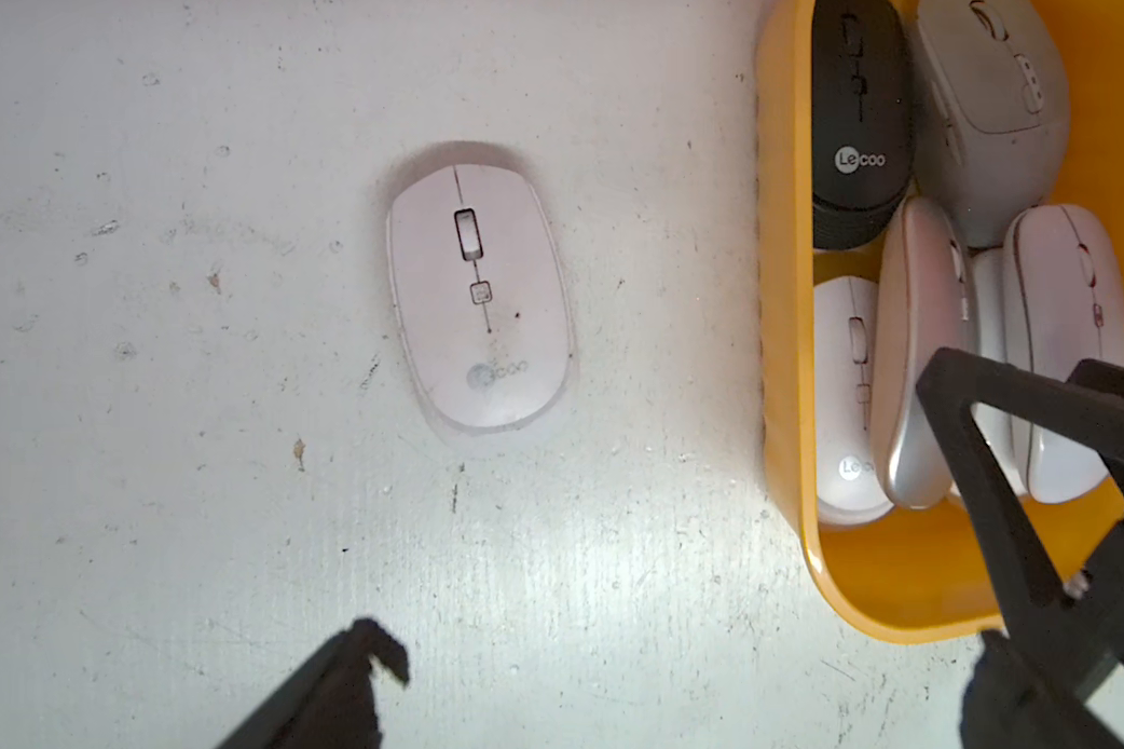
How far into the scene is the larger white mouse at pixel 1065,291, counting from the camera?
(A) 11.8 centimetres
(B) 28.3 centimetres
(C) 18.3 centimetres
(B) 28.3 centimetres
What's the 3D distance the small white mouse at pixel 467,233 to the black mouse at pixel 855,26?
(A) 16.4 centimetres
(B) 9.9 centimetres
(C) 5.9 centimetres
(A) 16.4 centimetres
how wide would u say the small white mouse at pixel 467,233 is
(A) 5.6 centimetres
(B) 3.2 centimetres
(A) 5.6 centimetres
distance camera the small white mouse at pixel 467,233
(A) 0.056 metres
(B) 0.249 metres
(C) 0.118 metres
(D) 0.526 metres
(B) 0.249 metres
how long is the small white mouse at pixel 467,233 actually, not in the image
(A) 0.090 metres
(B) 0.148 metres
(A) 0.090 metres
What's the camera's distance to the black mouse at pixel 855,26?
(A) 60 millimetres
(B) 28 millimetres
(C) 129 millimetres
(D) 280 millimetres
(D) 280 millimetres
